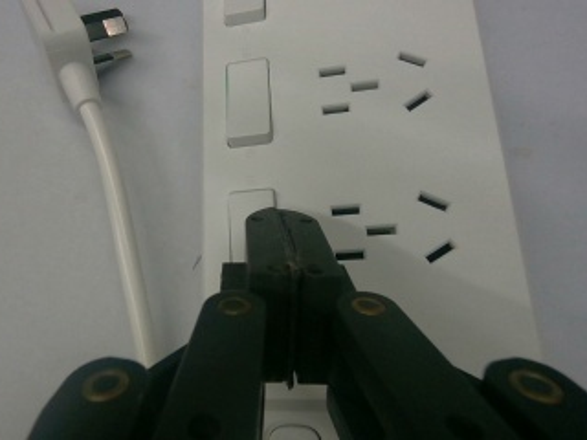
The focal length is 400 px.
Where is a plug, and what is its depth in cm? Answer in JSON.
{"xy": [66, 32], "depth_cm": 13.8}
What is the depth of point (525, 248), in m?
0.12
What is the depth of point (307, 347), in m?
0.07
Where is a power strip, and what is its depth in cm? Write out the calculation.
Pixel: (351, 131)
Edges: (204, 187), (507, 187)
Apparent size = 507 - 204 = 303 px
Real size ≈ 8.4 cm
Depth = focal length × real size / apparent size = 400 × 8.4 / 303 = 11.1 cm
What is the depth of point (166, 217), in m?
0.15
